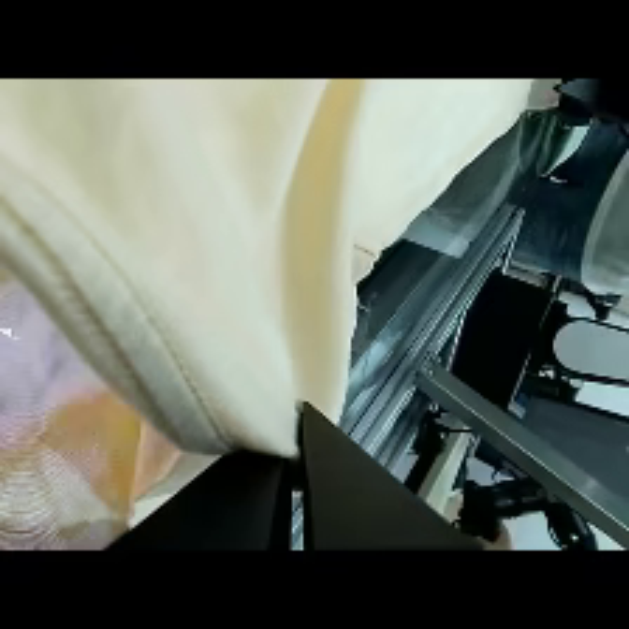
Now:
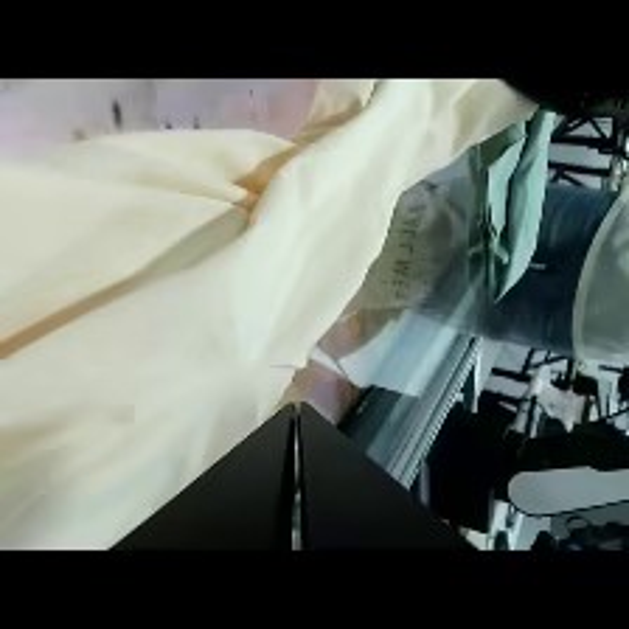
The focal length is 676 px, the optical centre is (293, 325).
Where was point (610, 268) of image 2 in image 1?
out of view
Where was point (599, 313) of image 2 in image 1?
[617, 230]
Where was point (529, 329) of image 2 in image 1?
[540, 243]
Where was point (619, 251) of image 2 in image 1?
out of view
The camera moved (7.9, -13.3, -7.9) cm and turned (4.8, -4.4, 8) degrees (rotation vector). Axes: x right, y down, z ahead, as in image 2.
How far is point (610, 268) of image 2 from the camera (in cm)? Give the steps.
In image 1: out of view, so can't triangulate
Depth by eye ≈ 121.5 cm
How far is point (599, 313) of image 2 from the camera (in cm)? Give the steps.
In image 1: (617, 230)
Lens distortion: small
Corrected for the turn = (617, 230) rotated by (-4.8, 4.4, -8) degrees = (666, 235)
Shift in y = 235 − 313 = -78 px
Pixels from centre = 235 − 325 = -90 px
Depth = (focal length × move down − pixels from centre × move ahead) / shift = (676 × (-13.3) − (-90) × (-7.9)) / (-78) = (-8990.8 − 711) / (-78) = -9701.8 / (-78) = 124.4 cm
